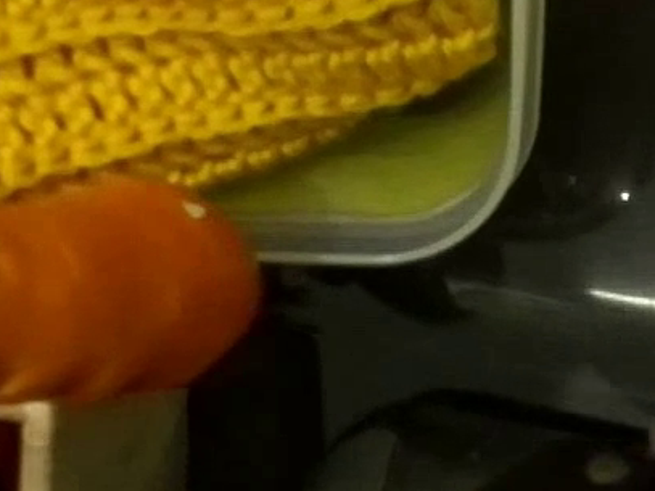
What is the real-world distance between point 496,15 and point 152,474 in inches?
6.98

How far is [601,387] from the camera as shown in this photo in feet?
1.080

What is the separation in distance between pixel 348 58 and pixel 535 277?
0.370ft

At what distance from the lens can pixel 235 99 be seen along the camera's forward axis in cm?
23.7

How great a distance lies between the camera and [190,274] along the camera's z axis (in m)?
0.210

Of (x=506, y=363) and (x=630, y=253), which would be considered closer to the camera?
(x=630, y=253)

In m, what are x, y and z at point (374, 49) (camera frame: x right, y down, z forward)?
(0.009, -0.037, 0.226)

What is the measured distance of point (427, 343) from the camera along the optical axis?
0.338m

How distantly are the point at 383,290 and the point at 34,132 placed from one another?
0.395 ft

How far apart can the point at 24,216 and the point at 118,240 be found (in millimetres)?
14

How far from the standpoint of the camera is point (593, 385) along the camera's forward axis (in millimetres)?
330

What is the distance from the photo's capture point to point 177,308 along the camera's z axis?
20.8 cm

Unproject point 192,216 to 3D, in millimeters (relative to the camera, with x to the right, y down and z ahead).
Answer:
(-22, -5, 216)

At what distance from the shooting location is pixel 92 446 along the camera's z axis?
29.1 centimetres

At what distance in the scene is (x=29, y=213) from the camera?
197 mm

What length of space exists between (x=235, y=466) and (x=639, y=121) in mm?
173

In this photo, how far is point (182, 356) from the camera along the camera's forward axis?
21.5 cm

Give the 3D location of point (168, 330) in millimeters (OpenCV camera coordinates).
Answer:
(-26, 14, 208)
